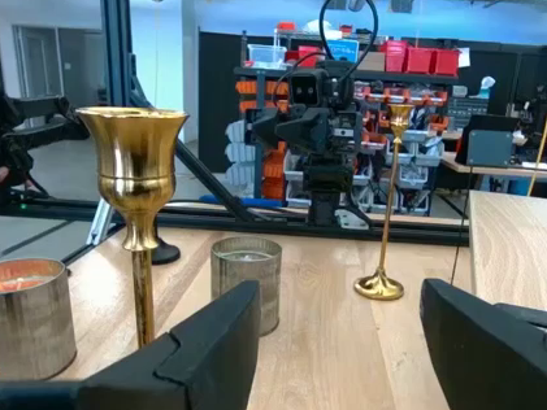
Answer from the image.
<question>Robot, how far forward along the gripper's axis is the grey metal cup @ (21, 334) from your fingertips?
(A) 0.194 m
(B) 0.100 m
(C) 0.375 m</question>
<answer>(A)</answer>
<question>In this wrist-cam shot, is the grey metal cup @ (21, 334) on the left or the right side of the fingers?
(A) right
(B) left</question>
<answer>(B)</answer>
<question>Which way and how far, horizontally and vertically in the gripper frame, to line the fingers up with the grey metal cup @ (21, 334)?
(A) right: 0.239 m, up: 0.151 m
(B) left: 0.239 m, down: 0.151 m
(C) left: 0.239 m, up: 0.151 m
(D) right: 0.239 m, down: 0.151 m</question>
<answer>(B)</answer>
